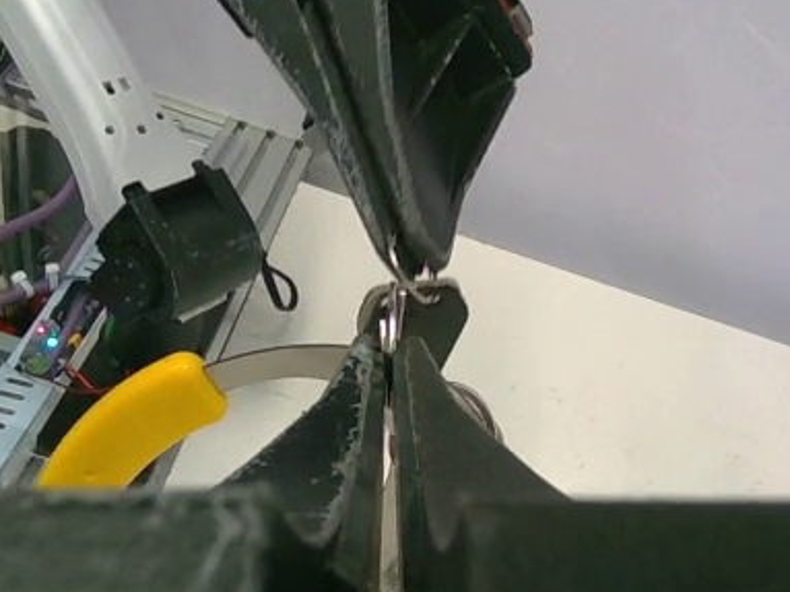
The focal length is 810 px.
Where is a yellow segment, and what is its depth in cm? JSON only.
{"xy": [170, 399], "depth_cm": 15.9}
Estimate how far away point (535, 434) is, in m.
0.602
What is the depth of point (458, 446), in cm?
9.2
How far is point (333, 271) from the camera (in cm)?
67.6
